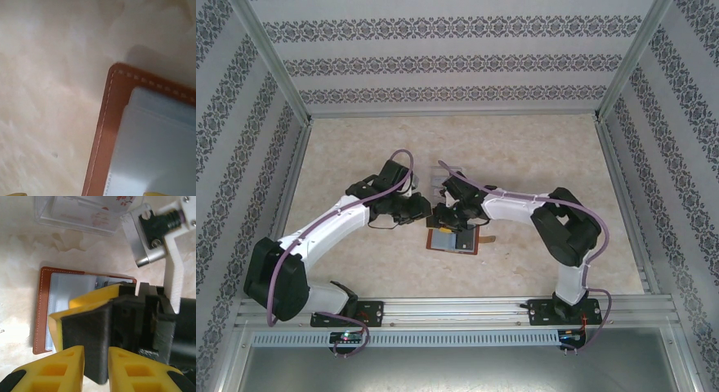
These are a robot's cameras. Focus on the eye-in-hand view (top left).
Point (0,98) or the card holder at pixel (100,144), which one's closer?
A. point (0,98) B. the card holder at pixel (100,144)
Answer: B
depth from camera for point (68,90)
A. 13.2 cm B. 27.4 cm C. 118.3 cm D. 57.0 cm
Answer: A
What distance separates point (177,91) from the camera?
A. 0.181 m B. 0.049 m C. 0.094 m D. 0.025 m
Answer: C
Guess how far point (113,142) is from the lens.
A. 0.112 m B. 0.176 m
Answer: A
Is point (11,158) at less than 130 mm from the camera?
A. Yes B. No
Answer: B
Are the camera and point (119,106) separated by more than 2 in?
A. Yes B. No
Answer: A
